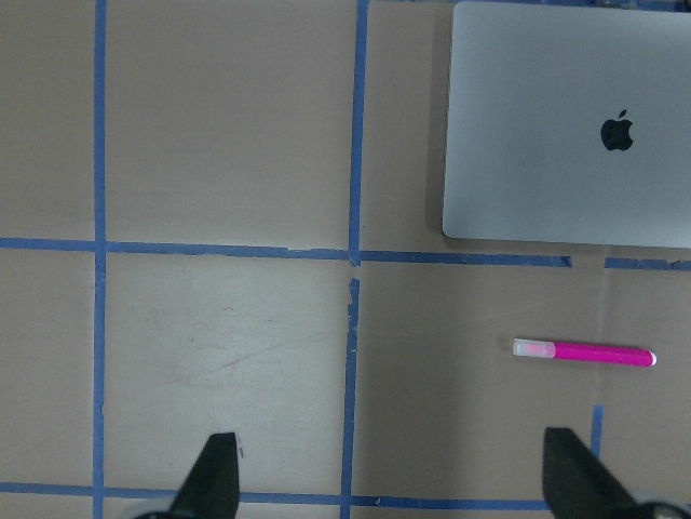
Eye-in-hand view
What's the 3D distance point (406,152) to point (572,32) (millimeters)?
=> I get 183 mm.
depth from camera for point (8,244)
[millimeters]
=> 473 mm, roughly.
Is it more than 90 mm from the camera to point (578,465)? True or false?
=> true
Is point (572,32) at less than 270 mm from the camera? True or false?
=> false
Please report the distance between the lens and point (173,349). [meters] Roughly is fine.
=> Its depth is about 0.48 m.
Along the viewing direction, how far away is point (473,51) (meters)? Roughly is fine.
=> Approximately 0.45 m.
